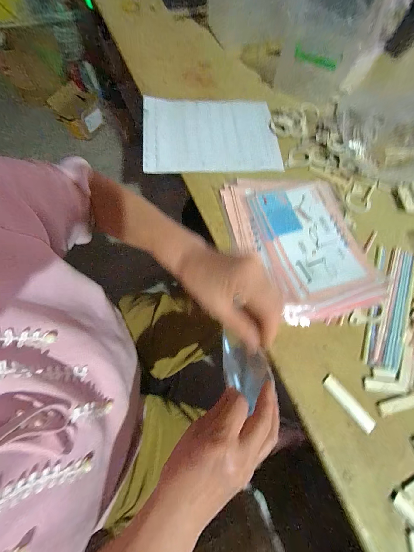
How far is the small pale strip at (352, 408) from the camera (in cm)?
28.9
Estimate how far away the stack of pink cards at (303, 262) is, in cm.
36.0
